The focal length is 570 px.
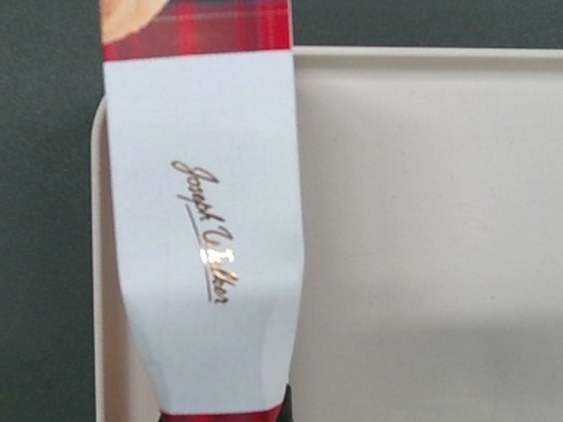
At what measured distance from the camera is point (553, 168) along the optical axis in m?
0.214

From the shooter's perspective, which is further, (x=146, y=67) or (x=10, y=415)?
(x=10, y=415)

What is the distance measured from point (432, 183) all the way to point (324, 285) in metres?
0.055

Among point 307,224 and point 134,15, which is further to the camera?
point 307,224

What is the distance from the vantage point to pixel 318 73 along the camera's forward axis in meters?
0.206

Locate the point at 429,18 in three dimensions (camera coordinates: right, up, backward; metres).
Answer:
(0.055, 0.071, -0.212)

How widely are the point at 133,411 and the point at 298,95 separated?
128 millimetres

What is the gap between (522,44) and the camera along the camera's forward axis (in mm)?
216

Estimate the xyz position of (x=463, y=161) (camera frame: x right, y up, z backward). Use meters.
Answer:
(0.067, 0.018, -0.211)

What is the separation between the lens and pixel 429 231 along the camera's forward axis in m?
0.210

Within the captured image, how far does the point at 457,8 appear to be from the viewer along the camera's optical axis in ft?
0.700

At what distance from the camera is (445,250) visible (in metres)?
0.211

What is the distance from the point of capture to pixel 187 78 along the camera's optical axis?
103mm

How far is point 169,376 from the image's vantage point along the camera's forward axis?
0.110 m

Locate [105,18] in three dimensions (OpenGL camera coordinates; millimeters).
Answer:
(-32, 35, -102)

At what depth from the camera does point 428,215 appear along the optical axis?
0.210 meters

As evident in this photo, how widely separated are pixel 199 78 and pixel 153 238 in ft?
0.102

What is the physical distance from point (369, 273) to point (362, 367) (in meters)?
0.034

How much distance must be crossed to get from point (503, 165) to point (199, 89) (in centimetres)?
14.6

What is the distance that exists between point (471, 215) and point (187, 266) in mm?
137

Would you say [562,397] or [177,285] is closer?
[177,285]
